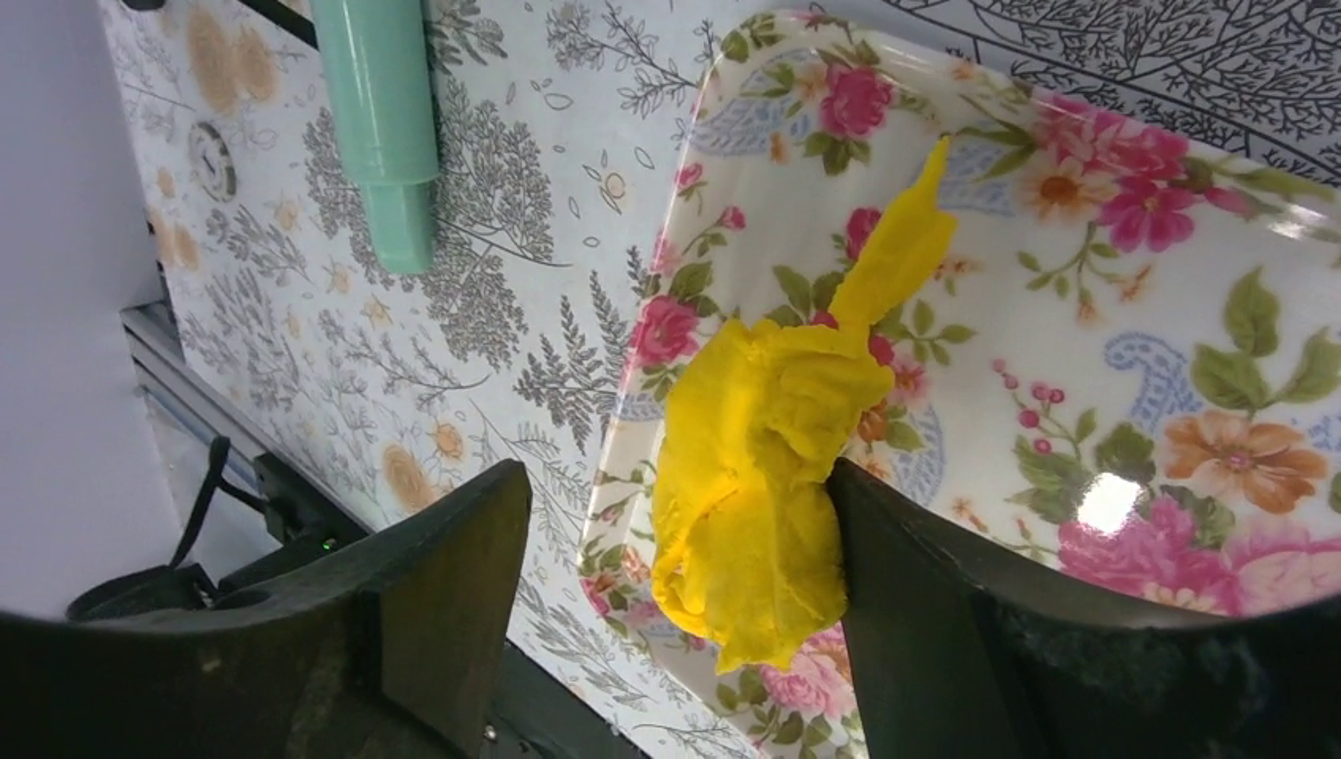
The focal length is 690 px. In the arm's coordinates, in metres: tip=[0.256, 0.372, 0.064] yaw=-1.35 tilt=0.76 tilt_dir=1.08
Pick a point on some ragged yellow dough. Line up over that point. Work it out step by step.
Ragged yellow dough: at (770, 396)
Spot straight below the gripper: (673, 471)
Gap right in the picture ≈ 0.020 m
Gap up in the picture ≈ 0.022 m
Picture right, in the arm's axes = (cos(yaw), sin(yaw)) = (cos(-1.35), sin(-1.35)) = (0.219, -0.976)
Picture up, in the arm's axes = (-sin(yaw), cos(yaw)) = (0.976, 0.219)
Move = gap right × picture right + gap up × picture up = 0.020 × (0.219, -0.976) + 0.022 × (0.976, 0.219) = (0.026, -0.015) m
Goal = tip + move = (0.256, 0.372) + (0.026, -0.015) = (0.282, 0.357) m
Length of the move = √(0.026² + (-0.015)²) = 0.030 m
Already lined up (within 0.02 m)? 0.030 ≥ 0.02, so no
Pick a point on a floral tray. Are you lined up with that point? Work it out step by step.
Floral tray: at (1106, 422)
Spot straight below the gripper: (673, 471)
Gap right in the picture ≈ 0.075 m
Gap up in the picture ≈ 0.010 m
Picture right, in the arm's axes = (cos(yaw), sin(yaw)) = (cos(-1.35), sin(-1.35)) = (0.219, -0.976)
Picture up, in the arm's axes = (-sin(yaw), cos(yaw)) = (0.976, 0.219)
Move = gap right × picture right + gap up × picture up = 0.075 × (0.219, -0.976) + 0.010 × (0.976, 0.219) = (0.026, -0.071) m
Goal = tip + move = (0.256, 0.372) + (0.026, -0.071) = (0.282, 0.301) m
Length of the move = √(0.026² + (-0.071)²) = 0.076 m
Lined up (within 0.02 m)? 0.076 ≥ 0.02, so no
